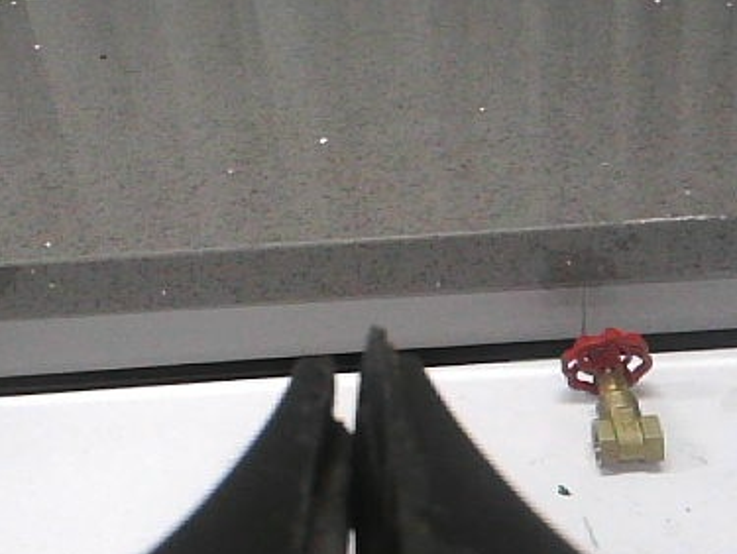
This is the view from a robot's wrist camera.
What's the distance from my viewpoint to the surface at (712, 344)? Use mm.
611mm
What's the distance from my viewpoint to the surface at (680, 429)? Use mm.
550mm
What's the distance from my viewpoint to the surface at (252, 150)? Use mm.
696mm
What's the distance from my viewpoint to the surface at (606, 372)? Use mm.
556mm
